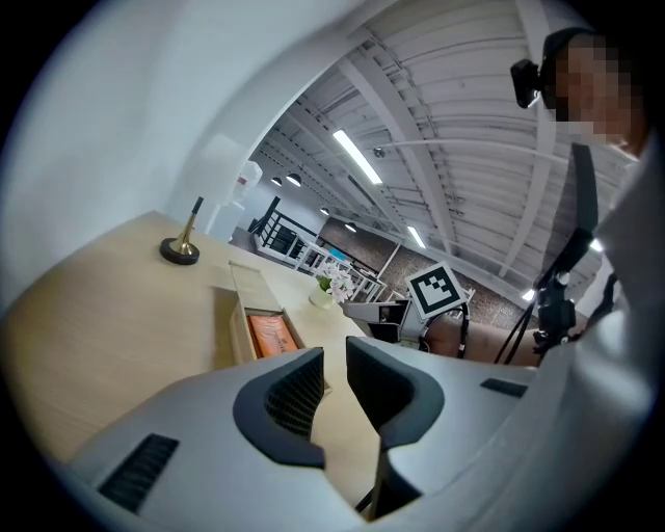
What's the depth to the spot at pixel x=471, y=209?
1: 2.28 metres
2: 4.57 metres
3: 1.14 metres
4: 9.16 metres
1: 2.28 metres

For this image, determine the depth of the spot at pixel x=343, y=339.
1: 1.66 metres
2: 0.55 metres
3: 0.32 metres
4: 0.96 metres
2: 0.55 metres

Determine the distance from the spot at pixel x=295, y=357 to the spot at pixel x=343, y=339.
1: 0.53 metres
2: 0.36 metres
1: 0.53 metres

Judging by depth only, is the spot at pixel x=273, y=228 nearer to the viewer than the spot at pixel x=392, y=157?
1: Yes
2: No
2: No

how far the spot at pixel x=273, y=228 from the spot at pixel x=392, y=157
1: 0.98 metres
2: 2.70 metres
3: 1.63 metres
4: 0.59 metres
2: 2.70 metres

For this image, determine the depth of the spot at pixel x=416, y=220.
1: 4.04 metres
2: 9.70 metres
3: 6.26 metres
1: 4.04 metres

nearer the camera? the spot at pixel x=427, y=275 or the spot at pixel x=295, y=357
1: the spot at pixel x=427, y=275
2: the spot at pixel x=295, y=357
2: the spot at pixel x=295, y=357

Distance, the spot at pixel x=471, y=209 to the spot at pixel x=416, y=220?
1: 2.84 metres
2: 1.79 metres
2: 1.79 metres

